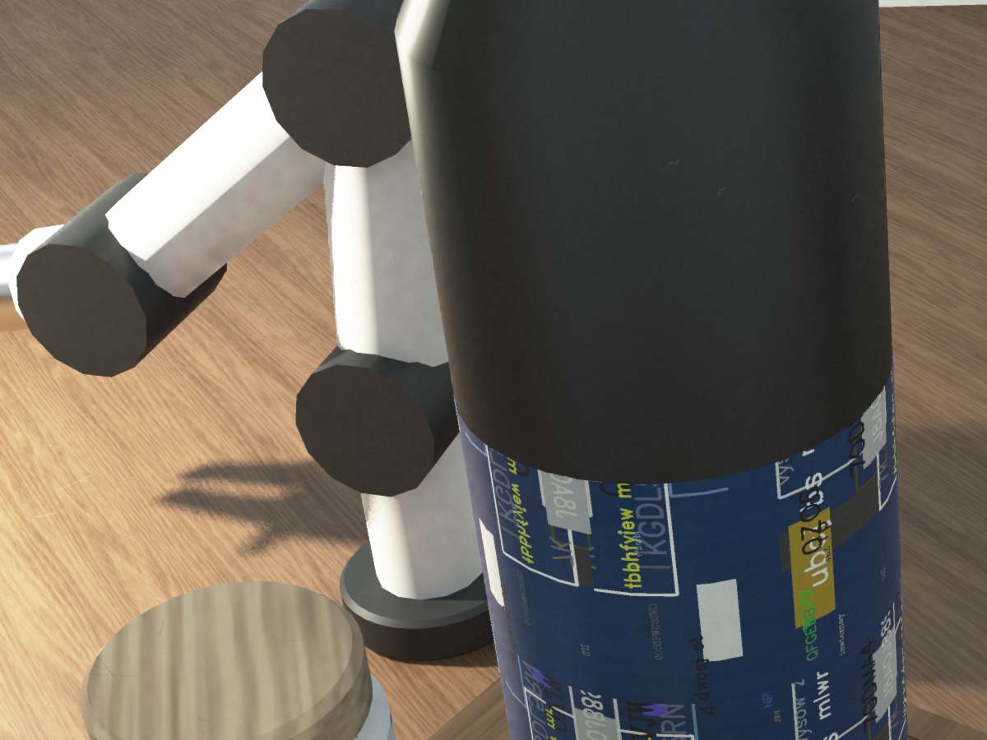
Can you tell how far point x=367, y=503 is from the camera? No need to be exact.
1.4 m
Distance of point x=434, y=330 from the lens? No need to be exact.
1.3 m
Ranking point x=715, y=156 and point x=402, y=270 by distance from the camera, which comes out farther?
point x=402, y=270
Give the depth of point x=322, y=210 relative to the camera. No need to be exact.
2.1 m
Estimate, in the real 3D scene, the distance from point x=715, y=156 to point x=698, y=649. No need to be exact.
0.1 m
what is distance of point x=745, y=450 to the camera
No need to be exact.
0.4 m
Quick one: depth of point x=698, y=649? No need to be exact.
0.4 m
